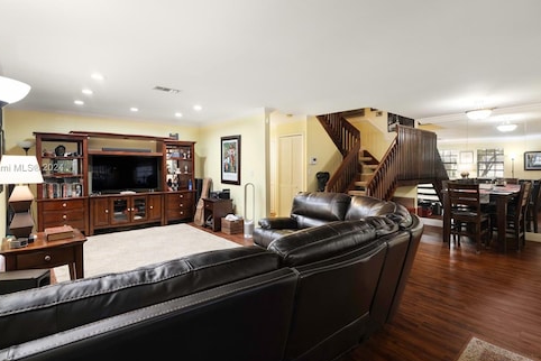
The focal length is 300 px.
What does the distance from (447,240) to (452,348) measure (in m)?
3.02

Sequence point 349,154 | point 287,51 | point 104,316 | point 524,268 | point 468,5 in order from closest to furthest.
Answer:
point 104,316
point 468,5
point 287,51
point 524,268
point 349,154

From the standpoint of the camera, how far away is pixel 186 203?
6.89m

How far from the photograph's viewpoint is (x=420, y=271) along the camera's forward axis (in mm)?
3571

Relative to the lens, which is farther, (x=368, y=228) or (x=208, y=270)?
(x=368, y=228)

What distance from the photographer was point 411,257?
7.42 feet

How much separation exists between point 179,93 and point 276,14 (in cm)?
274

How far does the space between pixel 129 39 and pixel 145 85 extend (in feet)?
4.97

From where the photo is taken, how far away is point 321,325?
1.67 metres

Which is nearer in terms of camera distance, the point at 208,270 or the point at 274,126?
the point at 208,270

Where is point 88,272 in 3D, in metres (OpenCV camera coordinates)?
(-2.21, 1.12, 3.74)

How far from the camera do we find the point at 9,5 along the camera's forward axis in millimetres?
2013

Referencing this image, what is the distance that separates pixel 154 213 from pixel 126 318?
5.86 metres

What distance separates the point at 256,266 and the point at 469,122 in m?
6.11

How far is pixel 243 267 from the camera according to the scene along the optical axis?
1.33m

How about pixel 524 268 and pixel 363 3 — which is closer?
pixel 363 3

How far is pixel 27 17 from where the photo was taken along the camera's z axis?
85.9 inches

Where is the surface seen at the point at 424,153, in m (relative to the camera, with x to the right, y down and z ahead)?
(3.43, -0.62, 6.44)

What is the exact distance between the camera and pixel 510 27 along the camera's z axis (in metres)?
2.19

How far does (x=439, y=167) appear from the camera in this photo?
674 centimetres

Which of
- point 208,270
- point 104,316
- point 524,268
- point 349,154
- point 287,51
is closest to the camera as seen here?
point 104,316

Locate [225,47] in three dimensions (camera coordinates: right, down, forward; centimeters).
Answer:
(-41, -122, 267)

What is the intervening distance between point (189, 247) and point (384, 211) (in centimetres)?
316
